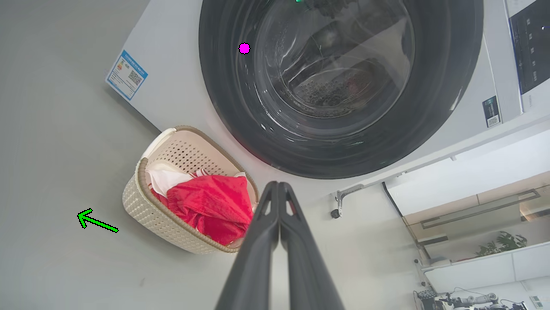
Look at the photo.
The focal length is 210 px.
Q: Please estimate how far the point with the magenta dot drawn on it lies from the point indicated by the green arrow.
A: 0.417 meters.
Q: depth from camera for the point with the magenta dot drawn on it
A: 0.381 meters.
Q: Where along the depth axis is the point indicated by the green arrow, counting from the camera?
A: 0.353 meters.
